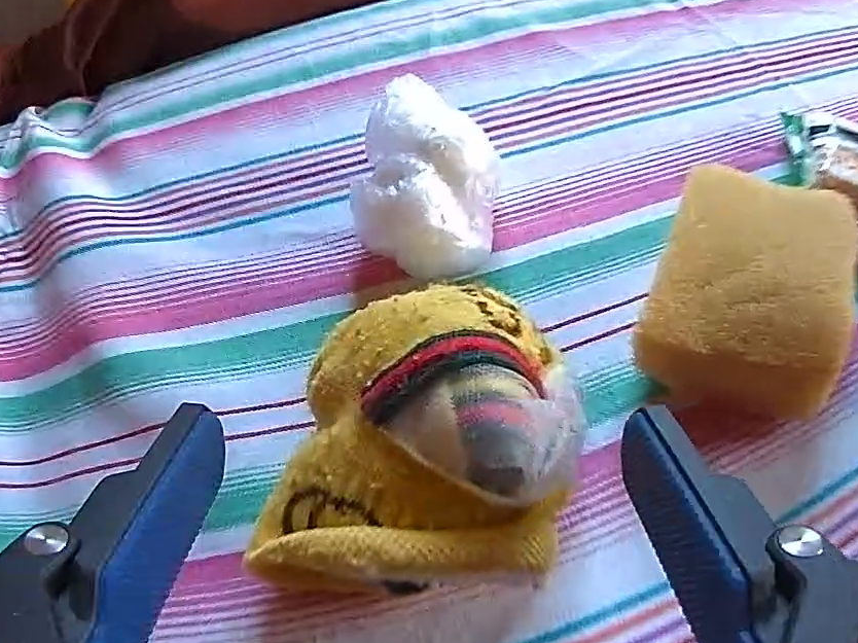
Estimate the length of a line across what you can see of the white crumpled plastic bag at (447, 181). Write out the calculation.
Actual size: about 3.9 cm
Opposite edges: (363, 173), (497, 186)
Size in the image = sqrt((497 - 363)^2 + (186 - 173)^2) = 135 px
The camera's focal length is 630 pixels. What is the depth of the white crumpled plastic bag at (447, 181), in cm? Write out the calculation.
Distance from the camera = focal length * actual size / size in the image = 630 * 3.9 / 135 = 18.2 cm
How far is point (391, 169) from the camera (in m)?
0.179
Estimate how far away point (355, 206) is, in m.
0.182
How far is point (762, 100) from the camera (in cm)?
23.8
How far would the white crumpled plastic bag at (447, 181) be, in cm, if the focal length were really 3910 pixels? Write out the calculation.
Distance from the camera = focal length * actual size / size in the image = 3910 * 3.9 / 135 = 113.0 cm
